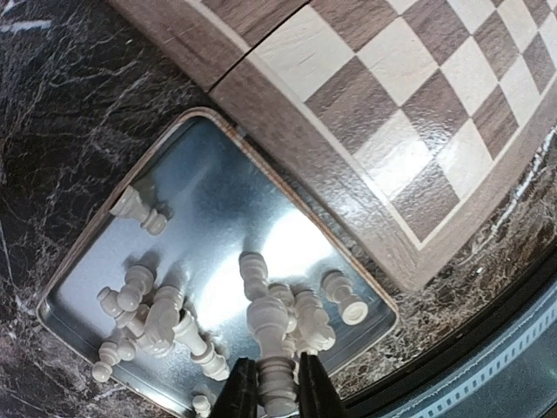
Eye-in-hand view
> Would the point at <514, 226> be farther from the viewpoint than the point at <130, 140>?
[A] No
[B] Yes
B
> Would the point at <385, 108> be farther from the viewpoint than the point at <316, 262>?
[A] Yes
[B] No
B
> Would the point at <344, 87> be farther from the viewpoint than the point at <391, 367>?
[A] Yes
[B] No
B
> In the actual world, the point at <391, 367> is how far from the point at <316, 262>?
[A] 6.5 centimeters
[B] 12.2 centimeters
B
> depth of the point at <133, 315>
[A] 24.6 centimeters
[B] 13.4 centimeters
B
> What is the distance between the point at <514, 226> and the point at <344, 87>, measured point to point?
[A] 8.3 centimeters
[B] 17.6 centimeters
B
